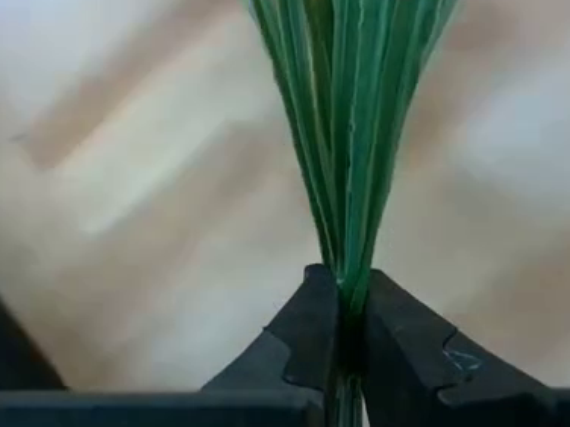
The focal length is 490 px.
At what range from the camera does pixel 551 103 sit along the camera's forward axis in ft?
0.429

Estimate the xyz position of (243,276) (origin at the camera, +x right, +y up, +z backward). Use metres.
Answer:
(-0.013, -0.020, -0.159)

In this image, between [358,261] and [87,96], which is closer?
[358,261]

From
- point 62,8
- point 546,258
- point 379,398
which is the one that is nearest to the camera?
point 379,398

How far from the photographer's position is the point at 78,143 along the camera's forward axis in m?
0.165

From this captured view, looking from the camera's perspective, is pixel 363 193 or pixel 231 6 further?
pixel 231 6

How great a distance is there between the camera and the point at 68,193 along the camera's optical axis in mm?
168

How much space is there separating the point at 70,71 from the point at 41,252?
0.207ft

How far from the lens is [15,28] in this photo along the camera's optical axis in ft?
0.534

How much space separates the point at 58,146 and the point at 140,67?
40mm

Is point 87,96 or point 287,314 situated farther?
point 87,96

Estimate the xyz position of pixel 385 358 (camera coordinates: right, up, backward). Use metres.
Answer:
(0.015, -0.022, -0.075)

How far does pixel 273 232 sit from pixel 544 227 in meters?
0.079

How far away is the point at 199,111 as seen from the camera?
0.153 meters

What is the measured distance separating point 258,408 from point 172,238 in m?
0.132

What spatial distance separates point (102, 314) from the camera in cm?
17.3

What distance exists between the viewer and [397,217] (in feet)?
0.477

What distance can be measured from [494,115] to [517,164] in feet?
0.050

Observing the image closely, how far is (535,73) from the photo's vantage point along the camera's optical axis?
13.1 centimetres

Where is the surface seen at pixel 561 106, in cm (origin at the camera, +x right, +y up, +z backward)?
(7.6, 2.9, -13.0)

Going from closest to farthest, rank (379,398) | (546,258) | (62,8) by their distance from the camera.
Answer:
1. (379,398)
2. (546,258)
3. (62,8)

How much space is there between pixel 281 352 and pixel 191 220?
3.85 inches

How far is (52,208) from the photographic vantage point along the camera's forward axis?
171 millimetres
